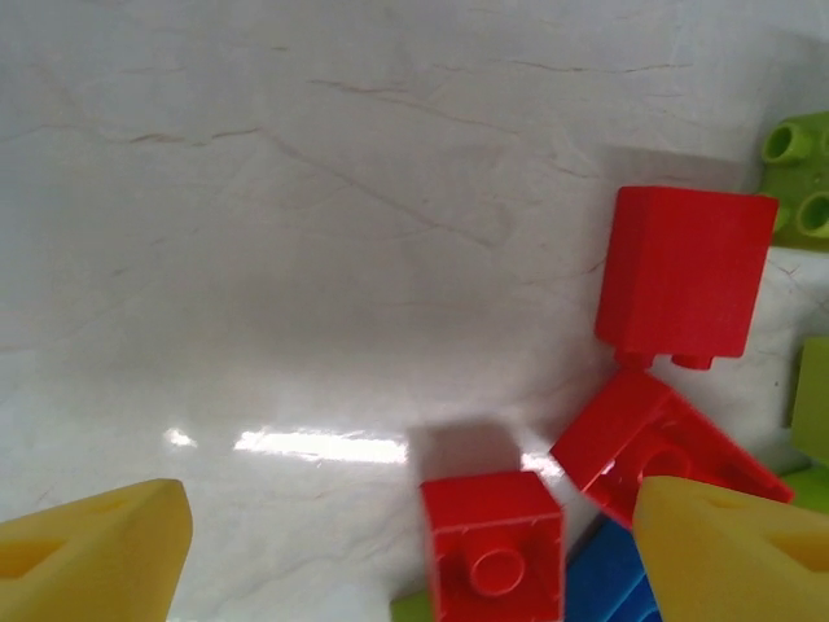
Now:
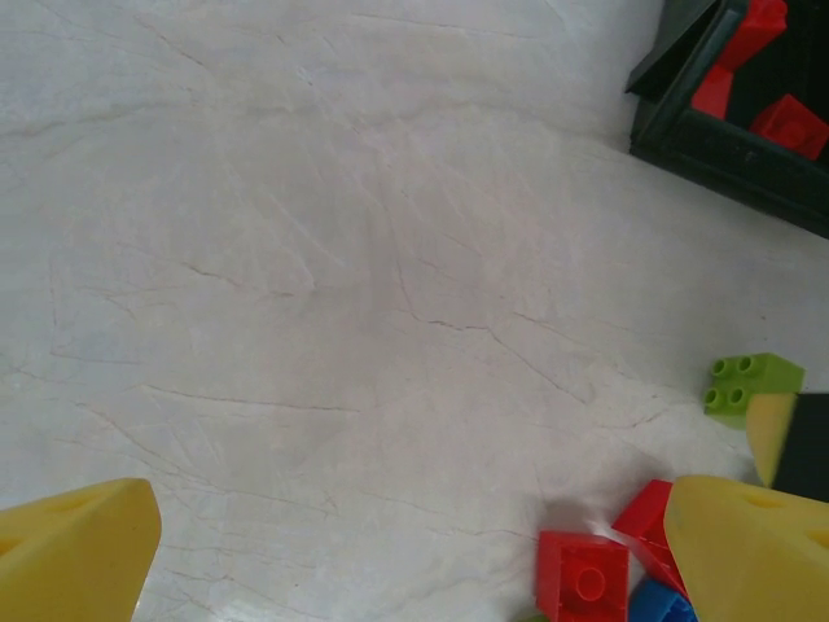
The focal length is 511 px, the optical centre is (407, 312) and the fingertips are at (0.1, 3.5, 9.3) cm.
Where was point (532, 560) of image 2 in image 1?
[419, 516]
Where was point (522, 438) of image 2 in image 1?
[372, 333]
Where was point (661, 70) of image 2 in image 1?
out of view
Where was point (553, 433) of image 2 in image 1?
[432, 312]
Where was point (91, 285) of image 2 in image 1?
out of view
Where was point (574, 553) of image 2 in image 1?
[468, 534]
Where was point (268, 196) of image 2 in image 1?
out of view
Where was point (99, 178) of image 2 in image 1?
out of view
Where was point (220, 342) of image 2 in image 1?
out of view
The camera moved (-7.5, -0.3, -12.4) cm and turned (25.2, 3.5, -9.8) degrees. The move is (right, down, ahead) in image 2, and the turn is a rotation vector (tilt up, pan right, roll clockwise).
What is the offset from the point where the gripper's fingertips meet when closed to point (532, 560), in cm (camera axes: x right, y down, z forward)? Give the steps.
Match in image 1: (419, 516)
Lens distortion: small
With the camera's turn undone = (419, 516) rotated by (-25.2, -3.5, 9.8) degrees = (314, 855)
Disparity in y = 855 − 560 = 295 px
Pixels from centre = 855 − 312 = 543 px
Depth = (focal length × move down − pixels from centre × move ahead) ÷ disparity = (511 × (-0.3) − 543 × (-12.4)) ÷ 295 = (-153.3 − (-6733.2)) ÷ 295 = 6579.9 ÷ 295 = 22.3 cm
Right of the camera ≈ 5.6 cm
Down from the camera ≈ 10.9 cm
From the fingertips = (right, down, depth) − fingertips = (5.6, 10.9, 22.3) − (0.1, 3.5, 9.3) = (5.5, 7.4, 13.0) cm
Between the fingers? no
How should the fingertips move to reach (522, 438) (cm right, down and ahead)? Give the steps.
Match in image 1: (372, 333)
Lens distortion: small
With the camera's turn undone = (372, 333) rotated by (-25.2, -3.5, 9.8) degrees = (309, 568)
Disparity in x = 309 − 522 = -213 px
Pixels from centre = 309 − 407 = -98 px
Depth = (focal length × move right − pixels from centre × move ahead) ÷ disparity = (511 × (-7.5) − (-98) × (-12.4)) ÷ (-213) = (-3832.5 − 1215.2) ÷ (-213) = -5047.7 ÷ (-213) = 23.7 cm
Right of the camera = (x − centre x) × depth ÷ focal length = (522 − 407) × 23.7 ÷ 511 = 5.3 cm
Down from the camera = (y − centre y) × depth ÷ focal length = (438 − 312) × 23.7 ÷ 511 = 5.8 cm
From the fingertips = (right, down, depth) − fingertips = (5.3, 5.8, 23.7) − (0.1, 3.5, 9.3) = (5.2, 2.3, 14.4) cm
Between the fingers? no
